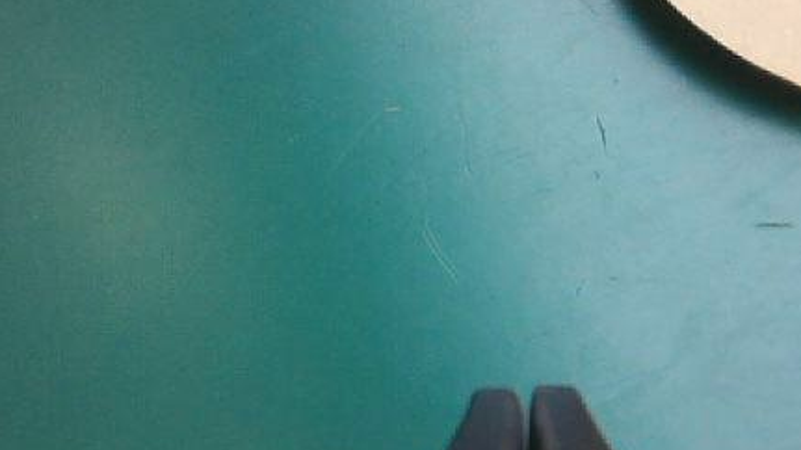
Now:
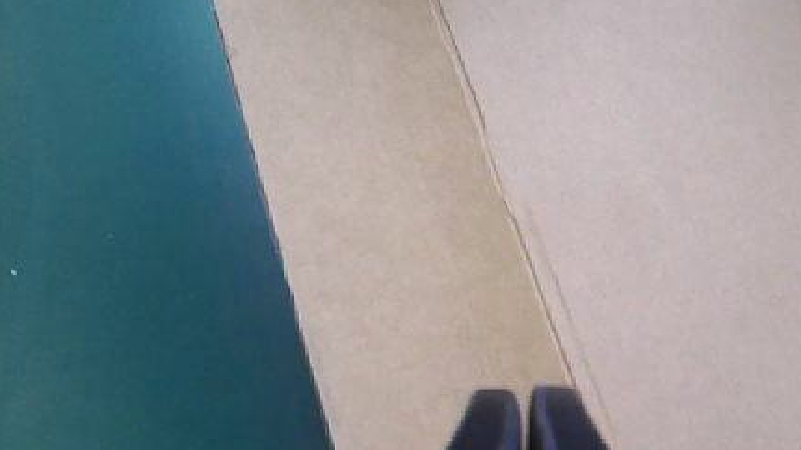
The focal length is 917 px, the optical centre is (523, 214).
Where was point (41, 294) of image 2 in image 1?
out of view
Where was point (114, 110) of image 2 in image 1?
out of view
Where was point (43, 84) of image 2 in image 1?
out of view
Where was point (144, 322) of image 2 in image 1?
out of view
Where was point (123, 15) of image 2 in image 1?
out of view
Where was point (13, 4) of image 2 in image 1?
out of view
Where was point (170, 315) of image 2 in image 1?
out of view
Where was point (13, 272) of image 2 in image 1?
out of view
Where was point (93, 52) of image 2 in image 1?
out of view
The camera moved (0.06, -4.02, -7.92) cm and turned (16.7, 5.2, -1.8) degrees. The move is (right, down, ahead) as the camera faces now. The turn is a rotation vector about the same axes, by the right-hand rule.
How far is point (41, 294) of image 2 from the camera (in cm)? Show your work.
Same point in image 1: out of view, so can't triangulate
Estimated depth ≈ 37.3 cm
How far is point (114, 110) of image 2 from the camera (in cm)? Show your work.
Same point in image 1: out of view, so can't triangulate
Estimated depth ≈ 43.2 cm
